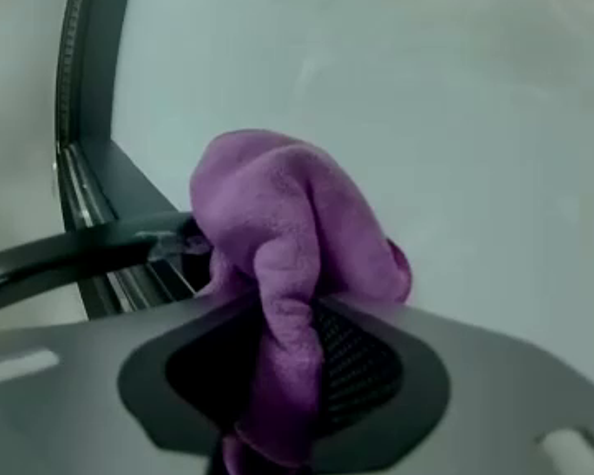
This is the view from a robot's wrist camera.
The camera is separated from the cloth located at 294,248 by 9 centimeters.
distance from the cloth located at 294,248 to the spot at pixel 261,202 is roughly 2 centimeters
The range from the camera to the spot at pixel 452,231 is 10 centimeters.
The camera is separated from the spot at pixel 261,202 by 9 centimeters.
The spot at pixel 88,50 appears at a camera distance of 25 centimeters.
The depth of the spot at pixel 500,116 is 7 centimeters.
